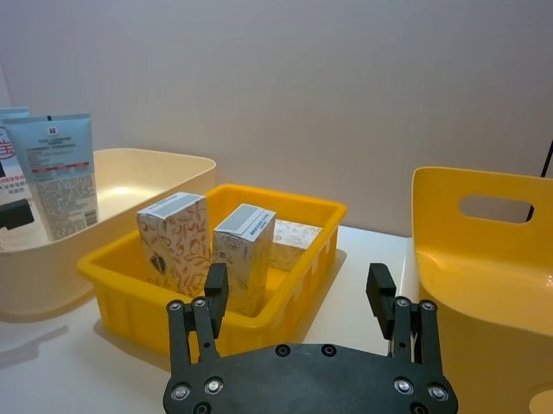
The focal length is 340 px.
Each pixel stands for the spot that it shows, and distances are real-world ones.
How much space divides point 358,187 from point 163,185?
345 millimetres

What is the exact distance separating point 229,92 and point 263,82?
61 millimetres

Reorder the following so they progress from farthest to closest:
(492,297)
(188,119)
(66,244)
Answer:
(188,119) → (492,297) → (66,244)

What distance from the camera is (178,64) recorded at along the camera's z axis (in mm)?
539

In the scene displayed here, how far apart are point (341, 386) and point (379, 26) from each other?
431mm

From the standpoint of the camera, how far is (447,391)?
4.07 inches

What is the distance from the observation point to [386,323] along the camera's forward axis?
0.147 m

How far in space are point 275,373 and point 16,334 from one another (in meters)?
0.308

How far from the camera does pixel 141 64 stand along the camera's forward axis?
567 mm

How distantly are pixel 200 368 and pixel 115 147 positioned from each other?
64.4 cm

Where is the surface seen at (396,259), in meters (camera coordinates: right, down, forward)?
(0.153, 0.068, 0.439)

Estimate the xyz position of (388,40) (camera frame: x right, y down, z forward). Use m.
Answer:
(0.137, -0.207, 0.417)

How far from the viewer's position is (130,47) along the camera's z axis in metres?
0.563

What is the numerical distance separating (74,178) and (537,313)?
0.512 metres

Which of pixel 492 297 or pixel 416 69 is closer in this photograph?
pixel 492 297

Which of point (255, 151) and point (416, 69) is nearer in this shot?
point (416, 69)

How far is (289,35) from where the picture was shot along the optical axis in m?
0.459

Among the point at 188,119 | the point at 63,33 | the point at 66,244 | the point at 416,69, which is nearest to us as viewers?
the point at 66,244

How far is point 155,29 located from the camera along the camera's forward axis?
533 millimetres

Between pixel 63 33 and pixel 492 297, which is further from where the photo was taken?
pixel 63 33

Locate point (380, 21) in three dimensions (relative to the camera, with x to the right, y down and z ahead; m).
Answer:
(0.126, -0.228, 0.413)

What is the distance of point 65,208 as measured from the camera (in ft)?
1.199

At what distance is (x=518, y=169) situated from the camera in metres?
0.413
